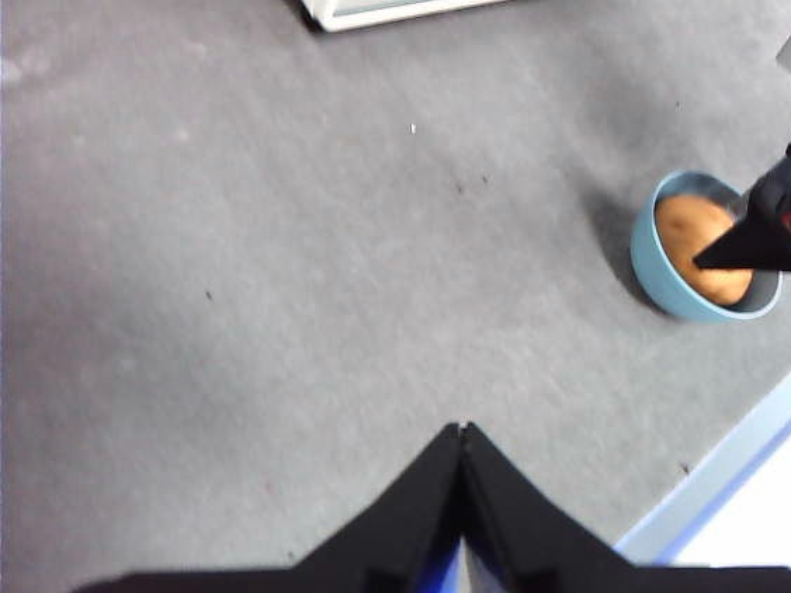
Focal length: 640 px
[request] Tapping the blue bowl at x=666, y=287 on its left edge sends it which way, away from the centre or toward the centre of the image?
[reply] away from the centre
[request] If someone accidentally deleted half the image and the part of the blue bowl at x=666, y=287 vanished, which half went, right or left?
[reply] right
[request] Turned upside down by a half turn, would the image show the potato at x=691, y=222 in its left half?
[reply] yes
